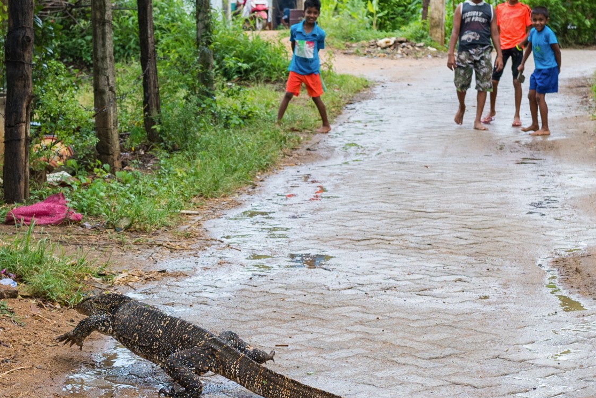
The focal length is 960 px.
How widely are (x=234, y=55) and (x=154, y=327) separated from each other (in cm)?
1330

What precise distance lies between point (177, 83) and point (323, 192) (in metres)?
3.15

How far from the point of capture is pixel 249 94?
15039 mm

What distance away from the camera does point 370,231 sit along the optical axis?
8502mm

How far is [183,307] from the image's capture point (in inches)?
257

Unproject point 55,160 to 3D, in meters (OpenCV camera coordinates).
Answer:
(-2.57, -0.41, 10.38)

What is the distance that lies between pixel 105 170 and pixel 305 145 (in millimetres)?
3522

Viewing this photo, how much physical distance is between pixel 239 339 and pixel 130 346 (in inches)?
24.8

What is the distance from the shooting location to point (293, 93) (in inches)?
521

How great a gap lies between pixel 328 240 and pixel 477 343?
269 cm

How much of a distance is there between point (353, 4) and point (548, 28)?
15476 mm

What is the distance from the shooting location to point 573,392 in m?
4.97

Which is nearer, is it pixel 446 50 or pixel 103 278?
pixel 103 278

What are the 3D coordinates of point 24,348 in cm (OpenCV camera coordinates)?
(-161, 88, 575)

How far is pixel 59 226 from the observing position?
8.42 meters

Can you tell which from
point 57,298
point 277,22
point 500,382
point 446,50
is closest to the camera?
point 500,382

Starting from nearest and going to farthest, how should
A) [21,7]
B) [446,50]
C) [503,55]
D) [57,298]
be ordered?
[57,298] < [21,7] < [503,55] < [446,50]

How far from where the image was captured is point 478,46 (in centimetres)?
1291

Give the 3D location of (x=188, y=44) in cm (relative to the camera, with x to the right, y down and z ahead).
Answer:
(-144, -205, 1283)

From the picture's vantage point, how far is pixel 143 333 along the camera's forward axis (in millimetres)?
5445

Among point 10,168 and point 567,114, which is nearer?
point 10,168

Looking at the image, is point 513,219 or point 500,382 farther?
point 513,219

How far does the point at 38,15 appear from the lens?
47.5 feet
